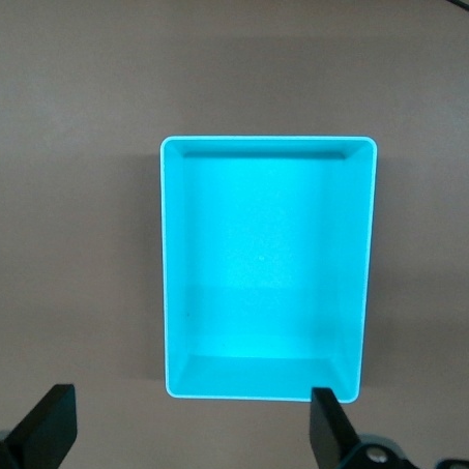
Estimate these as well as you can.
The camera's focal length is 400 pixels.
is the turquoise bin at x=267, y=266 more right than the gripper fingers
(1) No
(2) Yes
2
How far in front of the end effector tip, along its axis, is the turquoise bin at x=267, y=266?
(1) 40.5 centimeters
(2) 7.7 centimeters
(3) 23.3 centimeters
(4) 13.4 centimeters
1
